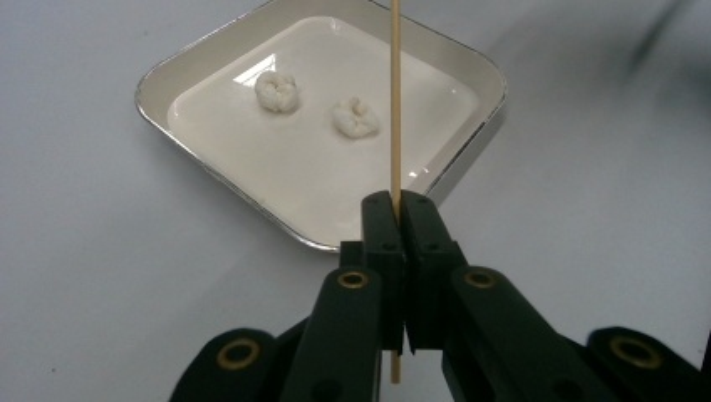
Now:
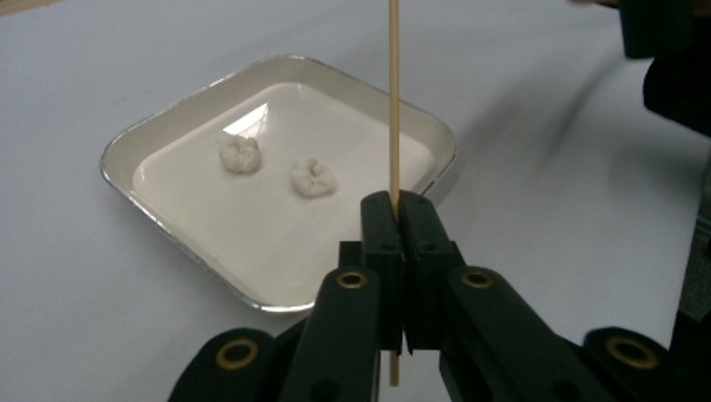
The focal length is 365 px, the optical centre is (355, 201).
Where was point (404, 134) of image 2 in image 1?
[448, 75]
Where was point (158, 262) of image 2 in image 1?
[204, 201]
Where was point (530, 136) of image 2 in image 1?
[578, 78]
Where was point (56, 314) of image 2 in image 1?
[110, 250]
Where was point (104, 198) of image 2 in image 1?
[141, 137]
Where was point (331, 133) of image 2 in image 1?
[369, 71]
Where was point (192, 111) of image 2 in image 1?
[223, 45]
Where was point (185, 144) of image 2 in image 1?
[218, 81]
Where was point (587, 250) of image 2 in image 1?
[637, 196]
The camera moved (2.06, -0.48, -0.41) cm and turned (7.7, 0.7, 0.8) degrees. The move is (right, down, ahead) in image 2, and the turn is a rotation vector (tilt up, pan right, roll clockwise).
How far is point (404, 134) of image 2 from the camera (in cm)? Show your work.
Match in image 1: (448, 75)
Lens distortion: small
Corrected for the turn = (448, 75) rotated by (-7.7, -0.7, -0.8) degrees = (439, 127)
Shift in x = 439 − 404 = 35 px
Pixels from centre = 439 − 355 = 84 px
Depth = (focal length × move right − pixels from centre × move ahead) ÷ shift = (365 × 2.06 − 84 × (-0.41)) ÷ 35 = (751.9 − (-34.44)) ÷ 35 = 786.34 ÷ 35 = 22.5 cm
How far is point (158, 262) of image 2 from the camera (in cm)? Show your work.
Match in image 1: (204, 201)
Lens distortion: small
Corrected for the turn = (204, 201) rotated by (-7.7, -0.7, -0.8) degrees = (198, 253)
Shift in x = 198 − 158 = 40 px
Pixels from centre = 198 − 355 = -157 px
Depth = (focal length × move right − pixels from centre × move ahead) ÷ shift = (365 × 2.06 − (-157) × (-0.41)) ÷ 40 = (751.9 − 64.37) ÷ 40 = 687.53 ÷ 40 = 17.2 cm
